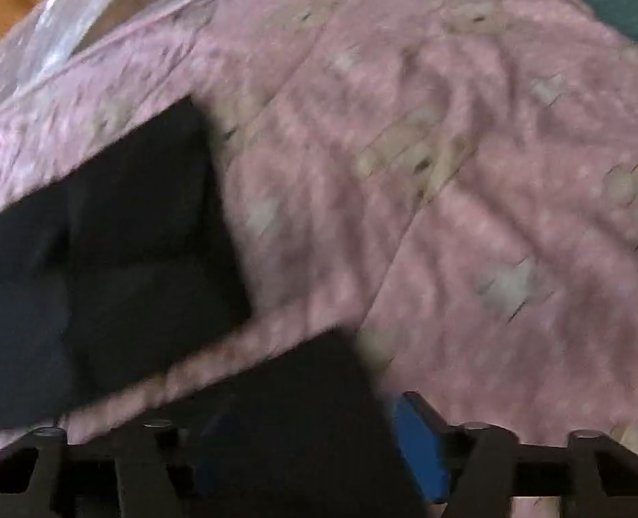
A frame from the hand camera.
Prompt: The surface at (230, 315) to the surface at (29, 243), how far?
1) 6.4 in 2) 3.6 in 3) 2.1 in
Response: 1

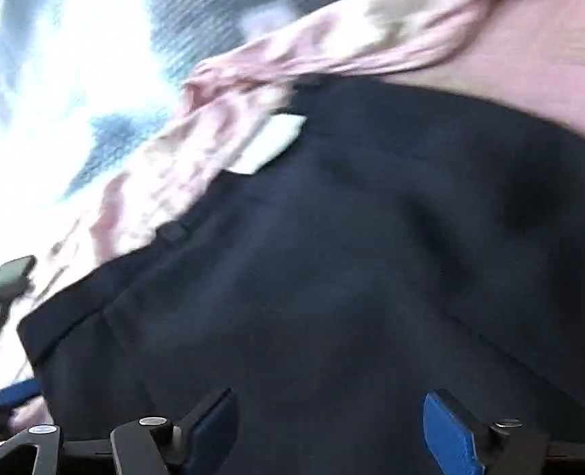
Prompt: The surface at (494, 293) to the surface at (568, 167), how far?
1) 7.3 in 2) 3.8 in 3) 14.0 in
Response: 2

